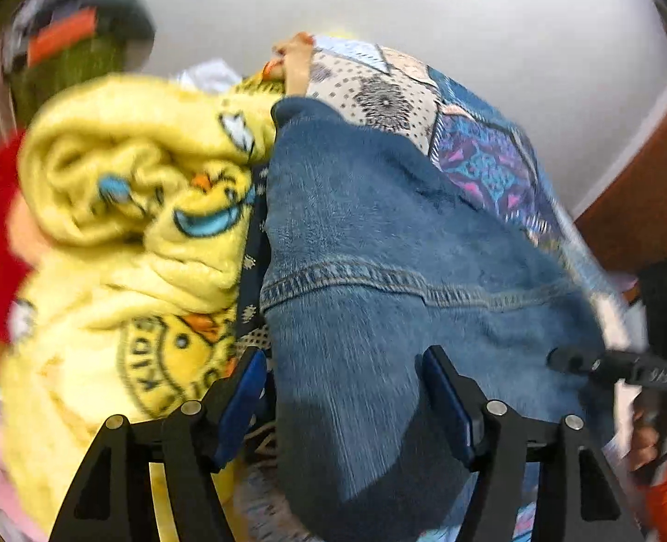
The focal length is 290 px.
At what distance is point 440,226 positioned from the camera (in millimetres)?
169

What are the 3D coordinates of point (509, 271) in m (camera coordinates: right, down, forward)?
(0.124, -0.001, 0.173)

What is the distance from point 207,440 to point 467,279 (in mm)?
148

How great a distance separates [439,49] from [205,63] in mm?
993

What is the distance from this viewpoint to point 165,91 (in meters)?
0.16

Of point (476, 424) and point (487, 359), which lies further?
point (487, 359)

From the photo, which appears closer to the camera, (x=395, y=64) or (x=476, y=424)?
(x=476, y=424)

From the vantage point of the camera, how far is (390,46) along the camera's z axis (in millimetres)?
918

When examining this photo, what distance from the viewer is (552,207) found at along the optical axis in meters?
0.46

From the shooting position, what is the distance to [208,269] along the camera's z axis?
0.524ft

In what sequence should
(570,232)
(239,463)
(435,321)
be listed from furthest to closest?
(570,232) > (239,463) > (435,321)

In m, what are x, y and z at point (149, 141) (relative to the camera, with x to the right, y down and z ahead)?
(-0.120, -0.085, 0.142)

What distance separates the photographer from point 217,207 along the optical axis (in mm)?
167

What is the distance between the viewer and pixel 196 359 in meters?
0.15

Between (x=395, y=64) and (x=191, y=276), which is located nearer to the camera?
(x=191, y=276)

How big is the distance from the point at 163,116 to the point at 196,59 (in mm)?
1209

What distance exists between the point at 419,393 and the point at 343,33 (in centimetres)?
128.7

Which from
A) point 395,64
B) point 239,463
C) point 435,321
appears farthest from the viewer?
point 395,64

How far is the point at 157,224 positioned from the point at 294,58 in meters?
0.29

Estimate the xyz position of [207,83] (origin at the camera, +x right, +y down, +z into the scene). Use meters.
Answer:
(-0.280, -0.410, 0.478)

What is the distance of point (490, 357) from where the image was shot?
0.430ft

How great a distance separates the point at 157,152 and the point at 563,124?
1924 mm

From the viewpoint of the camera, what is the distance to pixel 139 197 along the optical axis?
0.14 meters
